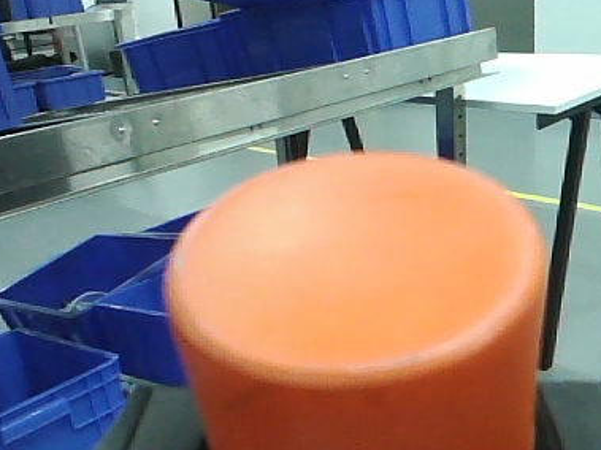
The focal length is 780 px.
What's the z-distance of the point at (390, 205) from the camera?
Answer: The camera is 89 mm from the point at (390, 205).
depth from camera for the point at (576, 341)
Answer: Estimated at 2467 mm.
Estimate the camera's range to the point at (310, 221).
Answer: Roughly 88 mm.
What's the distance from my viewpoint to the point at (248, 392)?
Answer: Maybe 75 mm.
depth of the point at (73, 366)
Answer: 1467 mm, roughly.
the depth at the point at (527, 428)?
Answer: The point at (527, 428) sits about 86 mm away.
